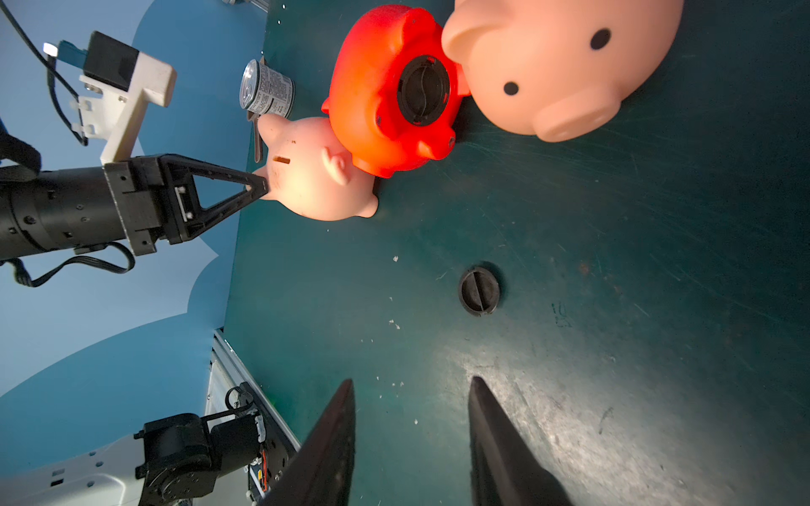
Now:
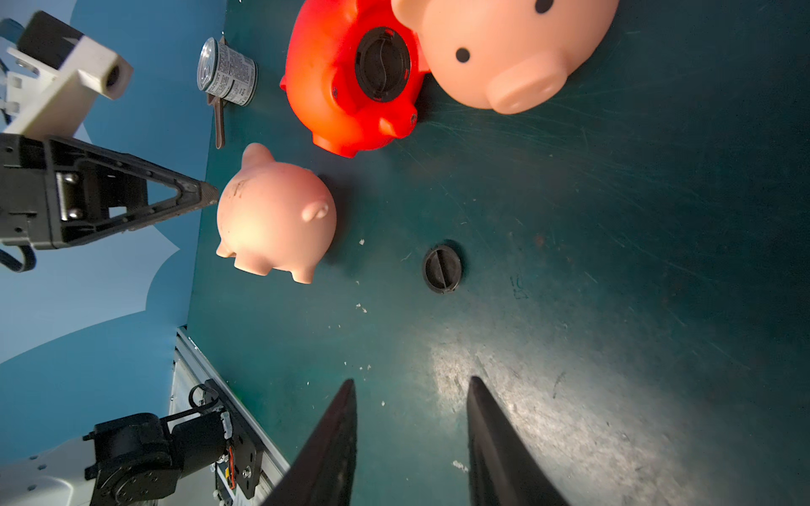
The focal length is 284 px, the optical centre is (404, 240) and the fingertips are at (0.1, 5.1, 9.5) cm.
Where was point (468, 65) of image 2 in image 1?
[515, 98]
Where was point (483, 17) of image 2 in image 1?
[534, 53]
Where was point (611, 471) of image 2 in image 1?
out of view
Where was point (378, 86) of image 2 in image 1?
[418, 111]
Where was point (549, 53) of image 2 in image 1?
[603, 86]
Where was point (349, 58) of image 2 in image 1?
[392, 87]
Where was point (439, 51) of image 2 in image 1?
[486, 84]
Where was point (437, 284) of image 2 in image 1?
[474, 307]
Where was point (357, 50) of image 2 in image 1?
[399, 79]
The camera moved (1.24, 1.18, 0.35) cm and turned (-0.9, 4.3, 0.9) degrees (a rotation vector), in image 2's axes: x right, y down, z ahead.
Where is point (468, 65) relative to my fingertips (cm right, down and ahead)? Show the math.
In image 1: (515, 98)
Lens distortion: small, but non-square pixels can throw off triangulation
Depth by eye ≈ 14.4 cm
Right of the camera ≈ 3.2 cm
Down from the camera ≈ -8.2 cm
Offset = (right, down, depth) − fingertips = (3.2, -8.2, 14.4) − (0.1, 5.1, 9.5) = (3.1, -13.3, 4.9) cm
Between the fingers? no
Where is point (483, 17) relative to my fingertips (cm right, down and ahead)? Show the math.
In image 1: (534, 53)
Lens distortion: small, but non-square pixels can throw off triangulation
Depth by eye ≈ 12.6 cm
Right of the camera ≈ 3.5 cm
Down from the camera ≈ -9.2 cm
Offset = (right, down, depth) − fingertips = (3.5, -9.2, 12.6) − (0.1, 5.1, 9.5) = (3.4, -14.3, 3.1) cm
Between the fingers? no
